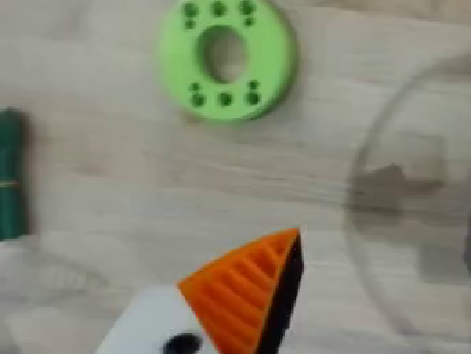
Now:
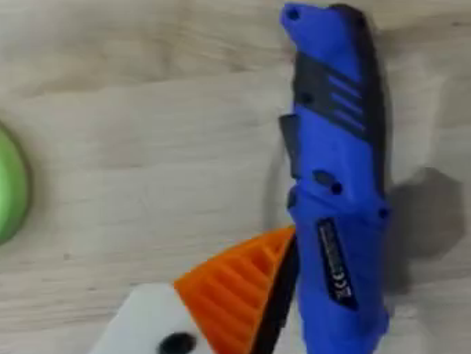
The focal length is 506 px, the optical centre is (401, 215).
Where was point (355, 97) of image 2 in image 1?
out of view
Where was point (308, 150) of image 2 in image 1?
out of view
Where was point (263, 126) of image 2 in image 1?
out of view
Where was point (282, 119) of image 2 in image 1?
out of view
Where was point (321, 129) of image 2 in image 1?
out of view
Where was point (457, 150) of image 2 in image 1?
out of view
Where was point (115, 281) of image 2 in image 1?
[333, 173]
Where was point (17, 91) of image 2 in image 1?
out of view
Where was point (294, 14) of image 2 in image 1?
out of view
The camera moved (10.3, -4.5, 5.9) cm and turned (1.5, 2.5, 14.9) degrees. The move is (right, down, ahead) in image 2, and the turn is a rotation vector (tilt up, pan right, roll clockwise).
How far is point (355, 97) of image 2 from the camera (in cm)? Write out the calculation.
Same point in image 1: out of view, so can't triangulate
Estimated depth ≈ 25.4 cm
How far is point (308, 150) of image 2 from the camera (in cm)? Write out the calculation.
Same point in image 1: out of view, so can't triangulate
Estimated depth ≈ 25.8 cm
